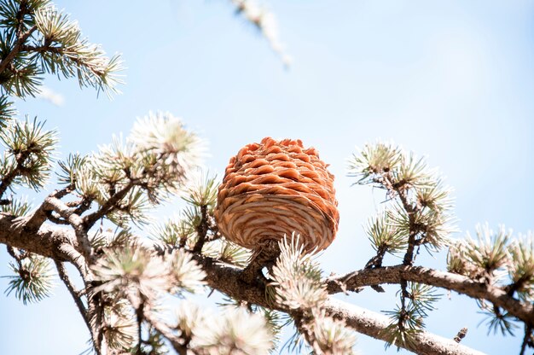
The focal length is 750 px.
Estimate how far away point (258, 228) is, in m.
0.404
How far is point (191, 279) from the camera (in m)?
0.336
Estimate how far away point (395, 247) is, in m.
0.427
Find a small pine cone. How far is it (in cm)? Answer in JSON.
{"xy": [277, 196], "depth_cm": 39.3}
